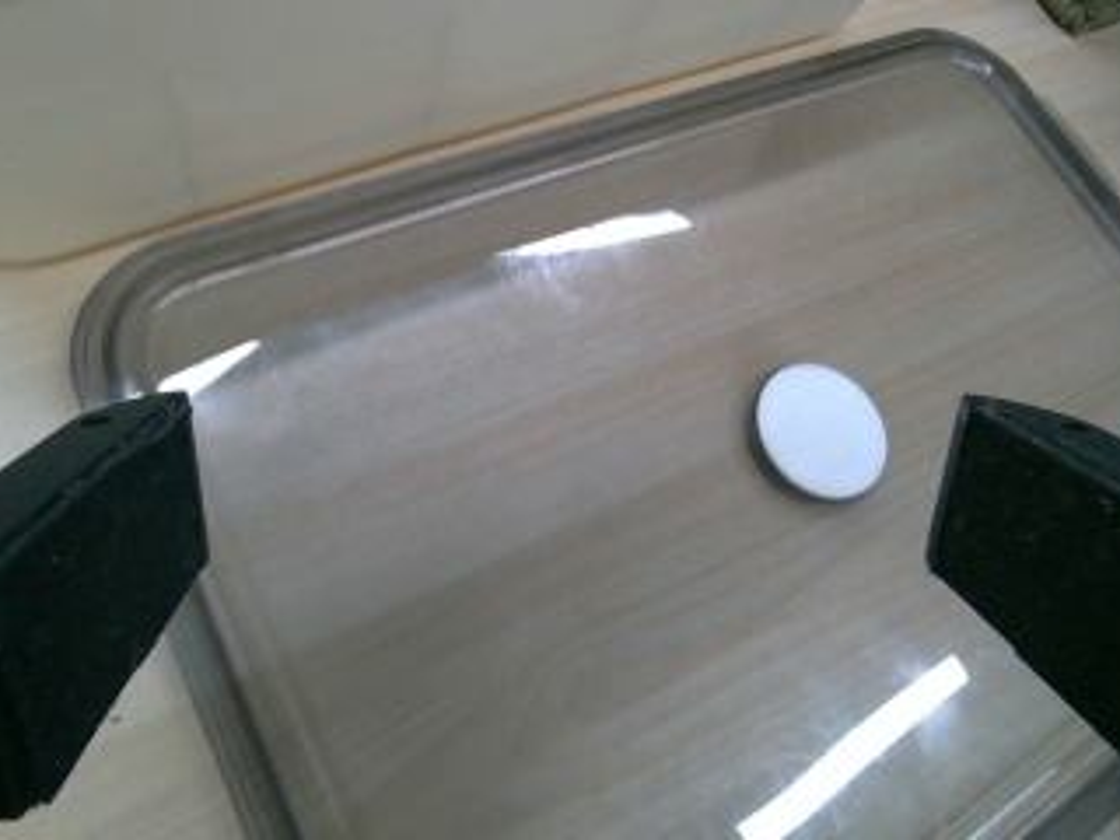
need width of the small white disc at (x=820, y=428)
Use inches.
Roughly 1.4 in.

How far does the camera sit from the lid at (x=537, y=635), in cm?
Roughly 16.2 cm.

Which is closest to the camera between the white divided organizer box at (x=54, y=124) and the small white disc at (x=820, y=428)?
Should be the white divided organizer box.

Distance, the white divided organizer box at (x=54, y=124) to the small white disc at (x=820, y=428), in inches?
Around 6.9 in.

